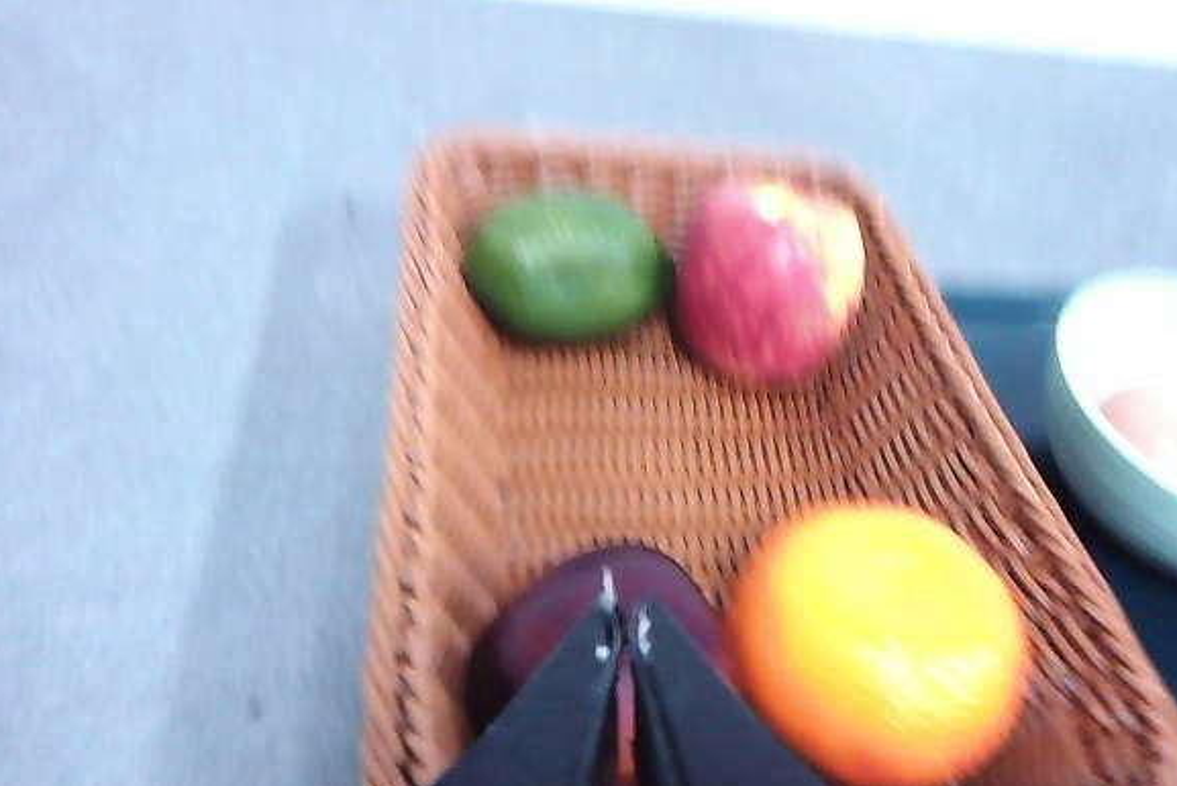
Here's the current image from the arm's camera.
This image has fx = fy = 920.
[request] Which way, up or down in the image, would the red apple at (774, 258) have to slide to end up at the orange at (878, 635)?
[reply] down
[request] Can you tell me if the green fruit at (564, 264) is right or left of the red apple in this shot?
[reply] left
[request] At a 4 centimetres opening, is the green fruit at (564, 264) too wide for the gripper fingers?
[reply] yes
[request] Which direction in the image, down or up, should the green fruit at (564, 264) be moved toward the orange at (878, 635)?
[reply] down
[request] The green fruit at (564, 264) is the destination. Which way should the orange at (878, 635) be pushed: left or right?
[reply] left
[request] Answer farther or closer: relative to the camera, which way must the green fruit at (564, 264) move to reach the orange at (878, 635)?
[reply] closer
[request] Does the red apple span less than 3 centimetres in width?
[reply] no
